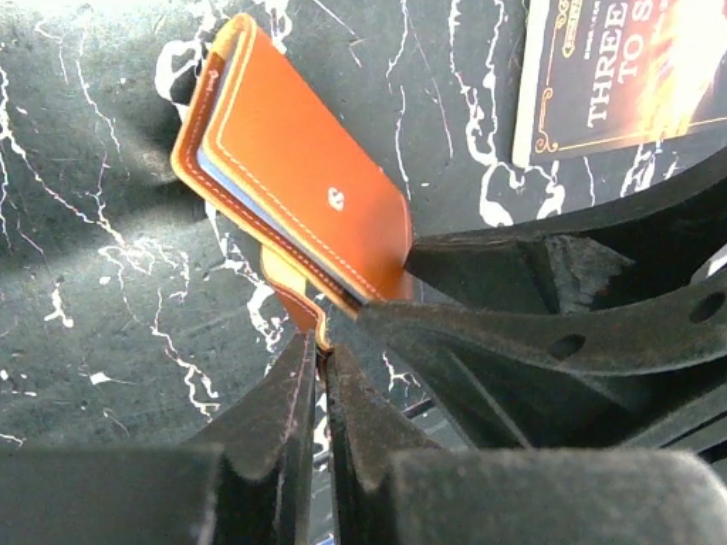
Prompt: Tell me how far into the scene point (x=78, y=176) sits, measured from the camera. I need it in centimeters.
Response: 18.6 centimeters

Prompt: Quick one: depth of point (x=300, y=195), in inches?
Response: 6.7 inches

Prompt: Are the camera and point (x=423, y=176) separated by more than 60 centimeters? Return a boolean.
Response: False

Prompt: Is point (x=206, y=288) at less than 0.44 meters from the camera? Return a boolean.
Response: True

